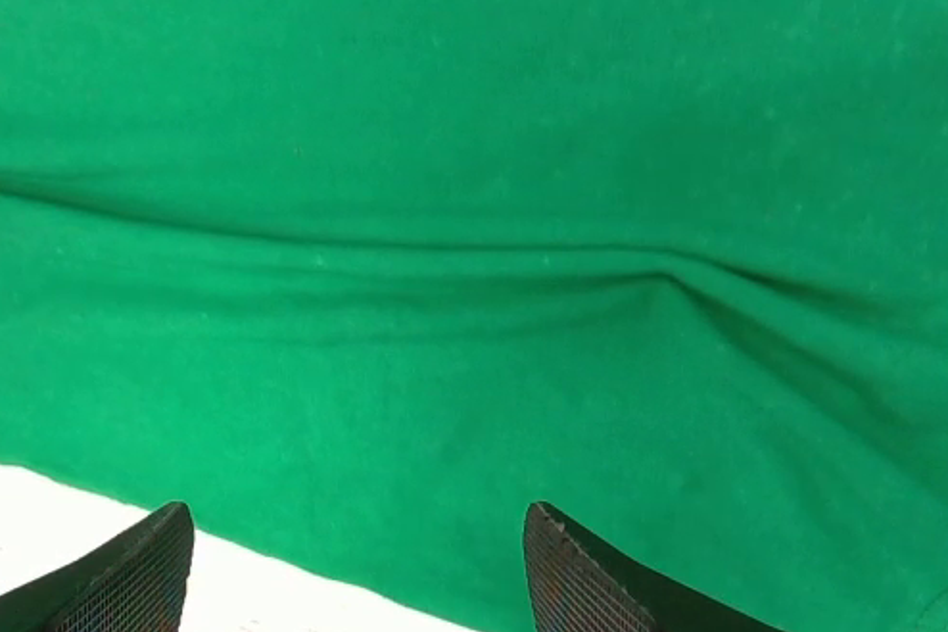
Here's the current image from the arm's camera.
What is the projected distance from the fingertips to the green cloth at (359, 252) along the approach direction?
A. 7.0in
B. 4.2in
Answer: B. 4.2in
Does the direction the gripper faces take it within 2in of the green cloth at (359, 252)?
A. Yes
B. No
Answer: A. Yes
